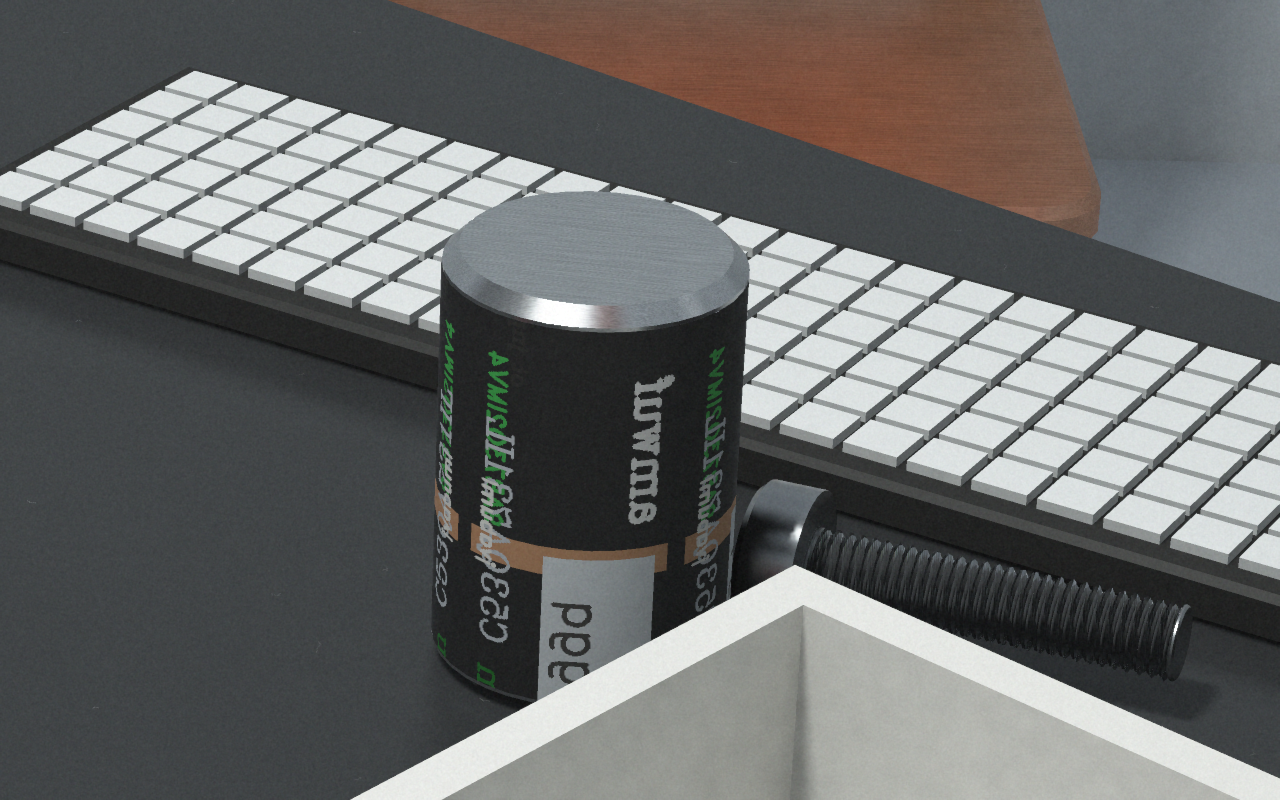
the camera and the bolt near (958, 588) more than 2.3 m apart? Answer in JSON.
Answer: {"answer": false}
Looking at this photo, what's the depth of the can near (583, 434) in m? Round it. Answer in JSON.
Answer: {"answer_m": 1.1}
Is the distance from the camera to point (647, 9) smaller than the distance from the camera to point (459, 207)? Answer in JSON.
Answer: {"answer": false}
